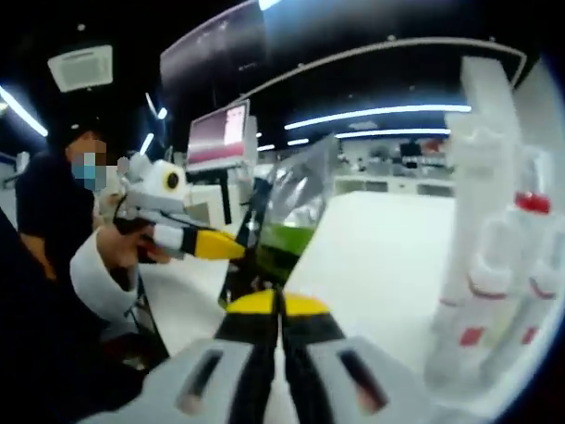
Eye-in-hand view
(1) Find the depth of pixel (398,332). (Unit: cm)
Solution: about 12.8 centimetres
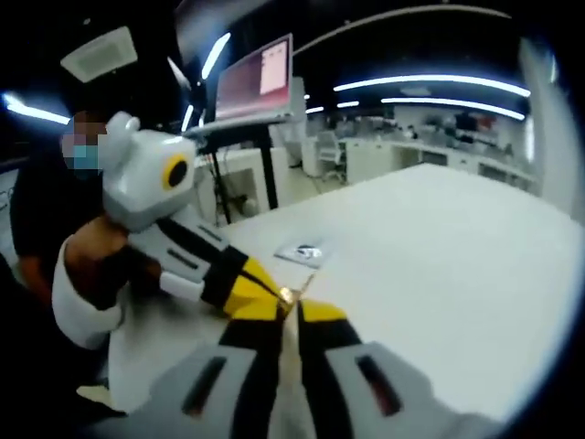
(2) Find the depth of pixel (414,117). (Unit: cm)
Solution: about 336.9 centimetres
